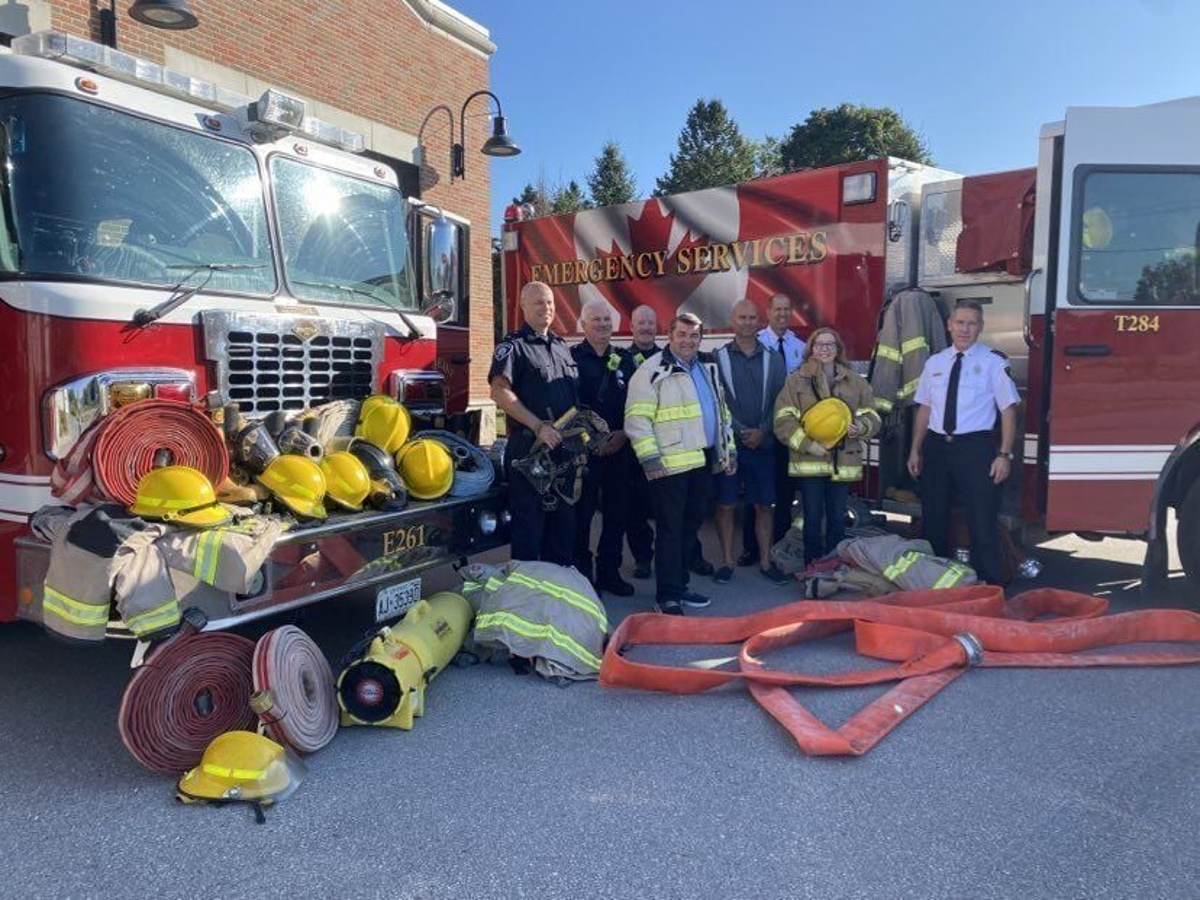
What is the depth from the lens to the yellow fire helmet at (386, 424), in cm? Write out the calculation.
Opposite edges: (359, 410), (410, 434)
True size across the view ≈ 26.9 cm
Apparent size = √((410 - 359)² + (434 - 410)²) = 56 px
Focal length ≈ 920 px
Depth = focal length · true size / apparent size = 920 · 26.9 / 56 = 441.9 cm
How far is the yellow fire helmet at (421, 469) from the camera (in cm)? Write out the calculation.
Opposite edges: (424, 437), (424, 501)
True size across the view ≈ 29.7 cm
Apparent size = 501 - 437 = 64 px
Depth = focal length · true size / apparent size = 920 · 29.7 / 64 = 426.9 cm
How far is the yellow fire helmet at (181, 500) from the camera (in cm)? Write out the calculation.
Opposite edges: (135, 496), (233, 514)
True size across the view ≈ 35.0 cm
Apparent size = √((233 - 135)² + (514 - 496)²) = 100 px
Depth = focal length · true size / apparent size = 920 · 35.0 / 100 = 322.0 cm
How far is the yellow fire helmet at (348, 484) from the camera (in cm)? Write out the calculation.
Opposite edges: (346, 451), (346, 510)
True size across the view ≈ 25.2 cm
Apparent size = 510 - 451 = 59 px
Depth = focal length · true size / apparent size = 920 · 25.2 / 59 = 392.9 cm
